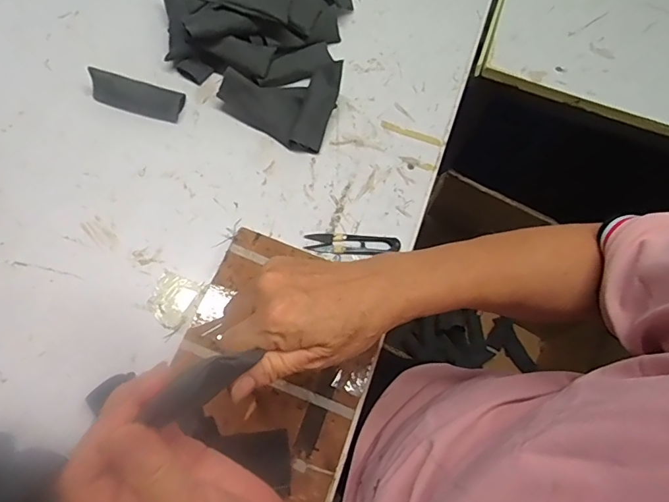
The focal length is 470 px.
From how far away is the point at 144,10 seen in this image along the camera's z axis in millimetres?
611

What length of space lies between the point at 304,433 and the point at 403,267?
0.703ft

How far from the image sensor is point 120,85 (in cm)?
53.8

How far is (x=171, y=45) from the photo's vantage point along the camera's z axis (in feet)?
1.87

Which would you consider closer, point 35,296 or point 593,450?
point 593,450

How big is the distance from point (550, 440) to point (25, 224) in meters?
0.52

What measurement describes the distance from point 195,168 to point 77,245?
15.1 cm

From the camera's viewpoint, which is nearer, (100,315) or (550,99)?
(100,315)

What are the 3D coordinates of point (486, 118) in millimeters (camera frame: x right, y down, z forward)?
(232, -203, 734)

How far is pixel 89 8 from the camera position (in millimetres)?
611

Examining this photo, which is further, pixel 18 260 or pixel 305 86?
pixel 305 86

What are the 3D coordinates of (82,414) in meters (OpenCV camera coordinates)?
(-0.233, 0.151, 0.423)

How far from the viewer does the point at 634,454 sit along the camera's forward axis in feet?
0.76

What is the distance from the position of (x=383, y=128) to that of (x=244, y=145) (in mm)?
171

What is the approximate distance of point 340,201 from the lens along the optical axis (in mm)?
537

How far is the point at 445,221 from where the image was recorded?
3.259ft

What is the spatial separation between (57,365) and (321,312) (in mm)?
325

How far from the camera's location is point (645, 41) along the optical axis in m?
0.67

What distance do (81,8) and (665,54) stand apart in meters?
0.80

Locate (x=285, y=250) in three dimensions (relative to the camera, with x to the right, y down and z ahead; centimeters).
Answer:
(-5.2, -0.1, 49.4)

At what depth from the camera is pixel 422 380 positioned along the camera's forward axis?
0.53 meters

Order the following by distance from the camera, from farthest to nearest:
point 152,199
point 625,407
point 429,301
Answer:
1. point 152,199
2. point 429,301
3. point 625,407

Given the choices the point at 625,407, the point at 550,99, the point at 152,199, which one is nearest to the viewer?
the point at 625,407
